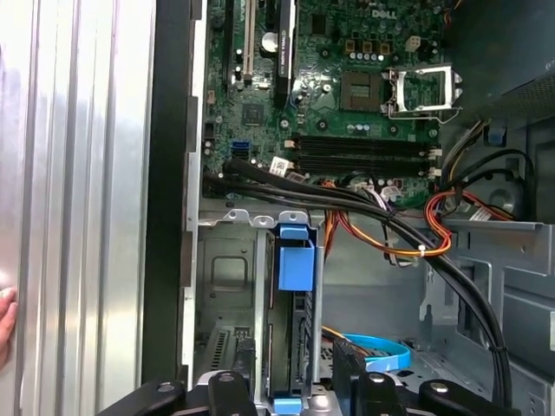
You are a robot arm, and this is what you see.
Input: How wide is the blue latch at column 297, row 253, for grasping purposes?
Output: ~21 millimeters
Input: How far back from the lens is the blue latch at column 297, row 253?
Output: ~212 millimeters
